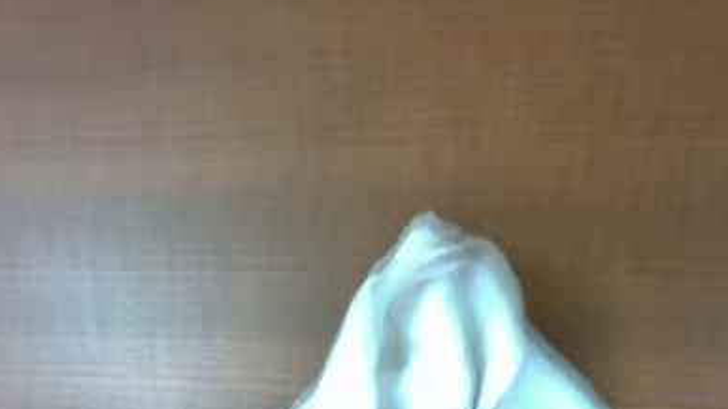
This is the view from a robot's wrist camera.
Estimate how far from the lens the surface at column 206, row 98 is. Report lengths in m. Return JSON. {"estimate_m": 0.226}
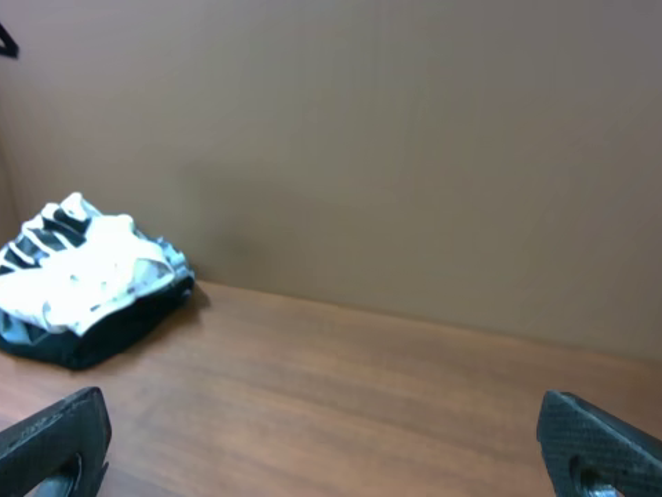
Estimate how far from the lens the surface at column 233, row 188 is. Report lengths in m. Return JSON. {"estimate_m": 0.723}
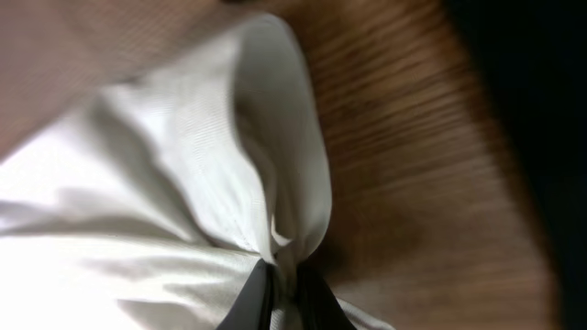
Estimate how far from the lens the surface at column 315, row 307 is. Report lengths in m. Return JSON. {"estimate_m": 0.063}
